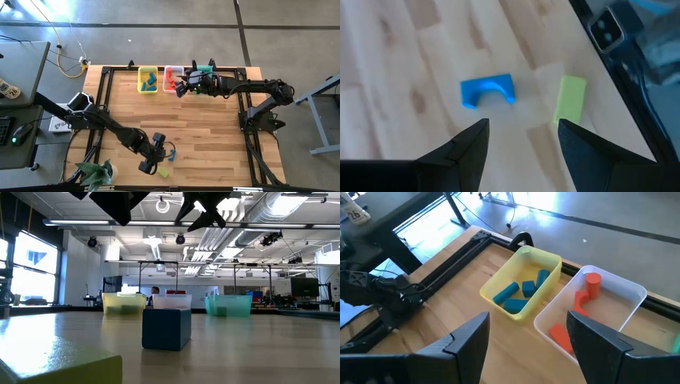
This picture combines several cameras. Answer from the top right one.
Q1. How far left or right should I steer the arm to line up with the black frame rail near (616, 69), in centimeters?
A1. 12.8 centimeters to the right

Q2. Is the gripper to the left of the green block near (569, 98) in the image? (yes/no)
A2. yes

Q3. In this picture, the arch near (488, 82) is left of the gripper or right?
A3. left

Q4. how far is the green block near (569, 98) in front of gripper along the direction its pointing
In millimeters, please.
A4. about 100 millimeters

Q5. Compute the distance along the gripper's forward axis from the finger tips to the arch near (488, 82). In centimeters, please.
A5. about 9.7 centimeters

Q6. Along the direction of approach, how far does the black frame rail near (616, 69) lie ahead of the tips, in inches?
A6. about 5.0 inches

